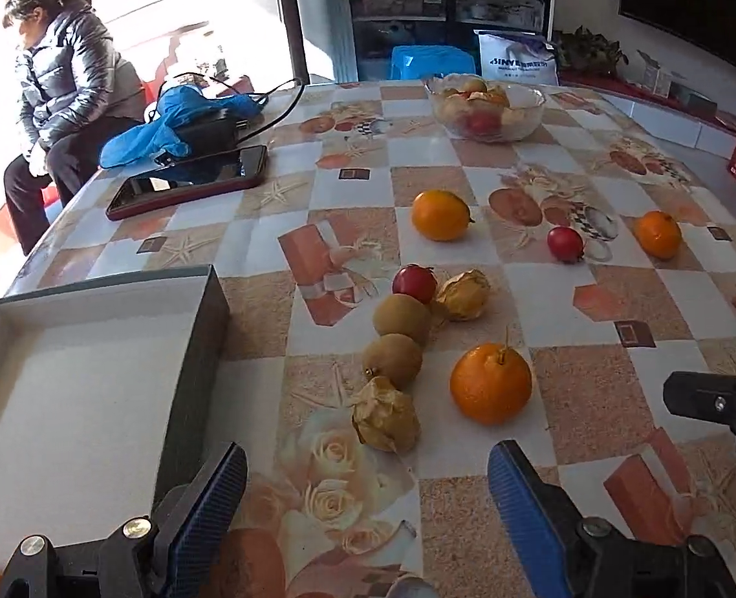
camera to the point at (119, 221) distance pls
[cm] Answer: 32.0 centimetres
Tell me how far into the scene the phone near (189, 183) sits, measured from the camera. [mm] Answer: 334 millimetres
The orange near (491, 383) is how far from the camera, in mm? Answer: 152 millimetres
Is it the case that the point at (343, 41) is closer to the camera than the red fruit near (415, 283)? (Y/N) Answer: N
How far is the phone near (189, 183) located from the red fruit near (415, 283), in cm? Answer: 25.1 centimetres
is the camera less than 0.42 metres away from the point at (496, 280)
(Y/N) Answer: Y
